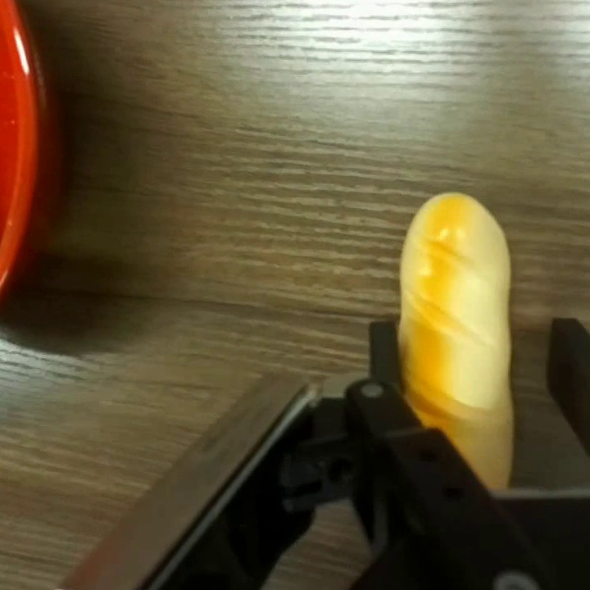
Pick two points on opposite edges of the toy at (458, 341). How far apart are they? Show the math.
True size ≈ 3.0 cm
Edges: (398, 343), (511, 340)
Size in the image = √((511 − 398)² + (343 − 340)²) = 113 px
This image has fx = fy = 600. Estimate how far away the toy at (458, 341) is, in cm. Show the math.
Depth = focal length × true size ÷ size in the image = 600 × 3.0 ÷ 113 = 15.9 cm
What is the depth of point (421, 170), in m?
0.18
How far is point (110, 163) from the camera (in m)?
0.20
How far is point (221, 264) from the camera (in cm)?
19.9
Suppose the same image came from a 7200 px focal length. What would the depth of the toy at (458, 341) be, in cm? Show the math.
Depth = focal length × true size ÷ size in the image = 7200 × 3.0 ÷ 113 = 191.2 cm
